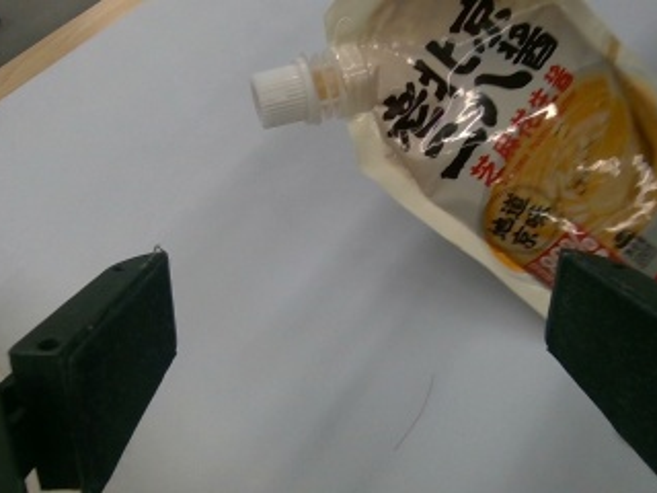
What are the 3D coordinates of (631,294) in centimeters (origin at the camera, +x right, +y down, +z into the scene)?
(4.6, 0.7, 6.9)

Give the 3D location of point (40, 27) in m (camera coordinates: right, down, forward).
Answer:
(-0.965, -0.732, 1.449)

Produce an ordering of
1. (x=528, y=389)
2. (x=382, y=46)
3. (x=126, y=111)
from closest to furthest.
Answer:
(x=382, y=46) < (x=528, y=389) < (x=126, y=111)

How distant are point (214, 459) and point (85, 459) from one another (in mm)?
113

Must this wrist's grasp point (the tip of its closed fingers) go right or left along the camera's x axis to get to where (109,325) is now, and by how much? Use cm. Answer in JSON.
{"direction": "left", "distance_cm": 4.1}

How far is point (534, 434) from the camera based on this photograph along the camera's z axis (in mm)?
157

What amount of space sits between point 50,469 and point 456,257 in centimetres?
16.7

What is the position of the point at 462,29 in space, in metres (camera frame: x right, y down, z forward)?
(0.043, -0.070, 0.144)

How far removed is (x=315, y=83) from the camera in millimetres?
139

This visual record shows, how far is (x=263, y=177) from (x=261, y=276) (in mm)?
59

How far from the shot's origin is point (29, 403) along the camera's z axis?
2.43 inches

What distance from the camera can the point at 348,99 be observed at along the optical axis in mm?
142

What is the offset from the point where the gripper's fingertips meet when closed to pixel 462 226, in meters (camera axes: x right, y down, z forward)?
(0.040, -0.014, 0.041)

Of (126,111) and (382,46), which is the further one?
(126,111)

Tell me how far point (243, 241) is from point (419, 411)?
0.111 m

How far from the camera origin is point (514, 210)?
0.501 feet

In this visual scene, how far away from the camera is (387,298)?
19.1 cm

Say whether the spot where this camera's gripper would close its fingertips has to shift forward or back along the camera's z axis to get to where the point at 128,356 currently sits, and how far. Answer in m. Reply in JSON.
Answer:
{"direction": "back", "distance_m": 0.037}

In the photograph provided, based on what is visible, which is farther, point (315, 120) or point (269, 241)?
point (269, 241)

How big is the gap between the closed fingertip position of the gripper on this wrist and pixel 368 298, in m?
0.081

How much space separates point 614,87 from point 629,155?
2.3 cm

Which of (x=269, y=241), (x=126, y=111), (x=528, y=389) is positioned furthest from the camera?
(x=126, y=111)

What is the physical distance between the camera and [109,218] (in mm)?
238

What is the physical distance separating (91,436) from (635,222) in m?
0.166

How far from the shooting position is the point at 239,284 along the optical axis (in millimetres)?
205

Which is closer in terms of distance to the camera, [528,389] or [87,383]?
[87,383]

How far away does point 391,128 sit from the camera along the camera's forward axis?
0.147m
